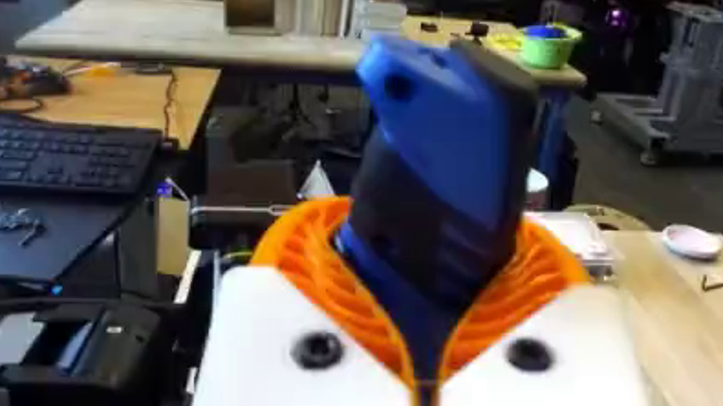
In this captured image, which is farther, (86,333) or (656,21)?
(656,21)

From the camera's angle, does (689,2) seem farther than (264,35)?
Yes

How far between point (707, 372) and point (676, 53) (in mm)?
3692

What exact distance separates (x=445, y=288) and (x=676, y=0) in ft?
15.018

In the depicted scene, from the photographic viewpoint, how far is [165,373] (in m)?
0.392

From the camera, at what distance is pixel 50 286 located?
0.766 metres

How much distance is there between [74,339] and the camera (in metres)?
0.381

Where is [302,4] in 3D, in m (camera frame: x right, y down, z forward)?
(-0.188, -0.644, 2.159)

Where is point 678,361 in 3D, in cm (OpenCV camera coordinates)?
(32.0, 16.0, 66.6)

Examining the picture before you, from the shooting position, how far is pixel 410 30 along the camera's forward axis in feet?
8.215

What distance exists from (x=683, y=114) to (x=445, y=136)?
13.562 ft

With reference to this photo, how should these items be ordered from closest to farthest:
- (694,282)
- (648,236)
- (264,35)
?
(694,282) → (648,236) → (264,35)

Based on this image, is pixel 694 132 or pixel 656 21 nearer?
pixel 694 132

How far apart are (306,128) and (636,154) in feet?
6.008

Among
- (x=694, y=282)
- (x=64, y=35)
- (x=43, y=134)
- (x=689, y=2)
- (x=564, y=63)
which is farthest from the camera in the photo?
(x=689, y=2)

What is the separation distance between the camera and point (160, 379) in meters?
0.386

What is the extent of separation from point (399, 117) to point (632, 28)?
4.788 metres

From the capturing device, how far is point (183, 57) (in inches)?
72.81

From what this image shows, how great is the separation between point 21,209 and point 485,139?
2.774ft

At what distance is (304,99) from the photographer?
11.438ft

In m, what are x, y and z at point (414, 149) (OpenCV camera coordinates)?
(0.013, -0.013, 0.163)

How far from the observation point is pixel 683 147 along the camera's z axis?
139.91 inches

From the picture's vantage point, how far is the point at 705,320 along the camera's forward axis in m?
0.728
